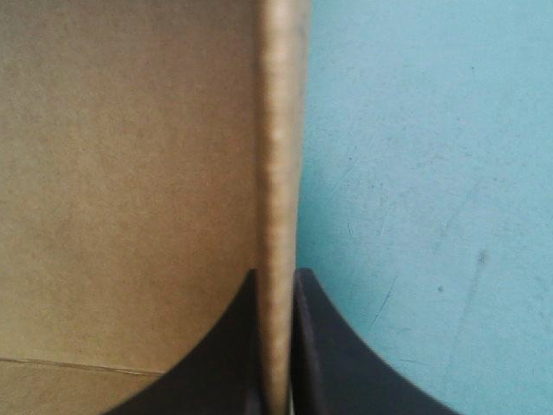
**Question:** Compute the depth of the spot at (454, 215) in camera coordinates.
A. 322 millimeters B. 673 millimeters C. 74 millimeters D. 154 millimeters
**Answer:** A. 322 millimeters

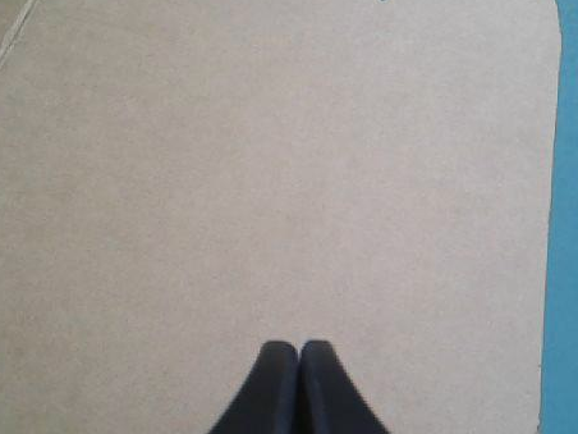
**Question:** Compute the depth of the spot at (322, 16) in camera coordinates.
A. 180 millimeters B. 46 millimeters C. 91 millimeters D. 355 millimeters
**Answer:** D. 355 millimeters

